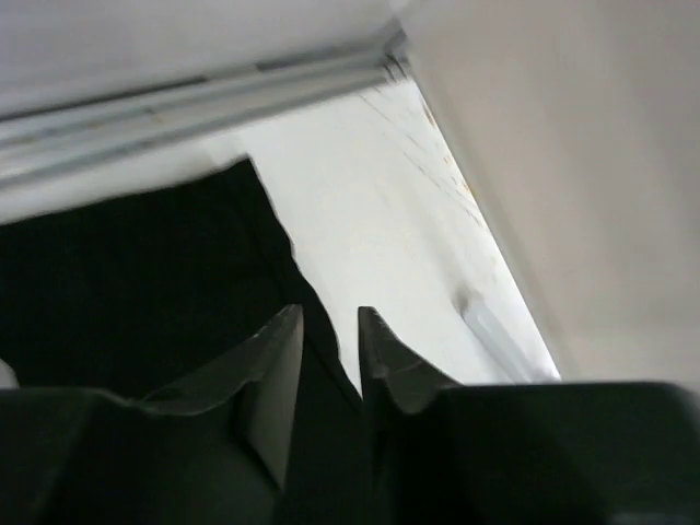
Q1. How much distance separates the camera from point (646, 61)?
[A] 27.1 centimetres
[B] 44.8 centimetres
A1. [B]

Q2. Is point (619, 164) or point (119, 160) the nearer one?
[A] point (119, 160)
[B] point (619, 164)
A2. [A]

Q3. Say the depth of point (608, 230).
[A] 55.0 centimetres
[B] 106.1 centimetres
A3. [A]

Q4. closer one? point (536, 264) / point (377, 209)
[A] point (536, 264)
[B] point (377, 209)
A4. [B]

